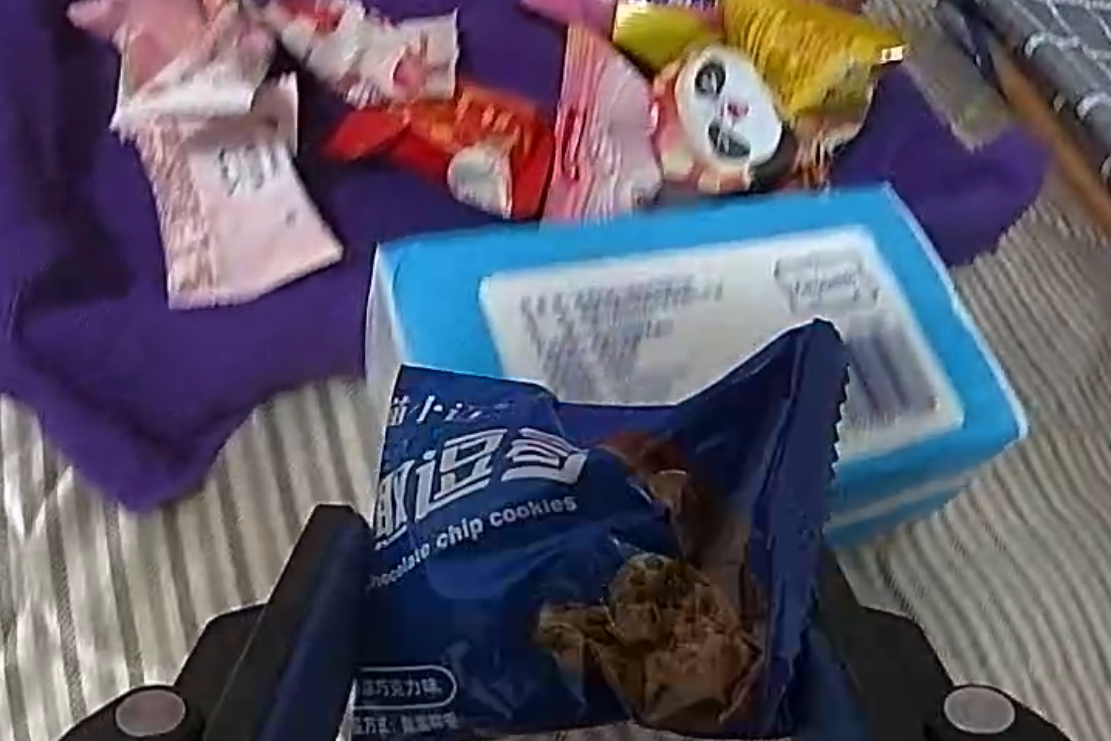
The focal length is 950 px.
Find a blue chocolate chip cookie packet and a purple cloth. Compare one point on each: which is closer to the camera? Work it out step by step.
Blue chocolate chip cookie packet: pixel (564, 563), depth ≈ 10.6 cm
Purple cloth: pixel (48, 214), depth ≈ 23.4 cm
Depths: 10.6 < 23.4
Closer to the camera: blue chocolate chip cookie packet
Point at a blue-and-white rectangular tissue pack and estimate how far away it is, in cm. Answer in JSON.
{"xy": [633, 311], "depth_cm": 22.1}
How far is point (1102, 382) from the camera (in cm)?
33.3
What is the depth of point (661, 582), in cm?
10.4
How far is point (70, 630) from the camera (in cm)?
19.8
